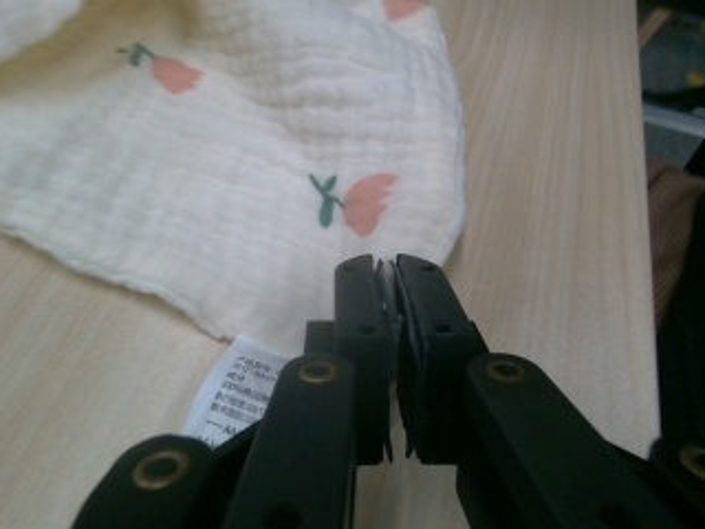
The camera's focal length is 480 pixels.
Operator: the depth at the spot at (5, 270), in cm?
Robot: 11.3 centimeters or so.
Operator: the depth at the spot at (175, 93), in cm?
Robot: 13.0 centimeters or so.
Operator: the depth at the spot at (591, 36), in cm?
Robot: 19.0 centimeters or so.
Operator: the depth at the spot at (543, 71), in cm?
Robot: 17.6 centimeters or so.
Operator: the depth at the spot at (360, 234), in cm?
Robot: 10.8 centimeters or so.
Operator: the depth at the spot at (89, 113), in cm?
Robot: 11.7 centimeters or so.
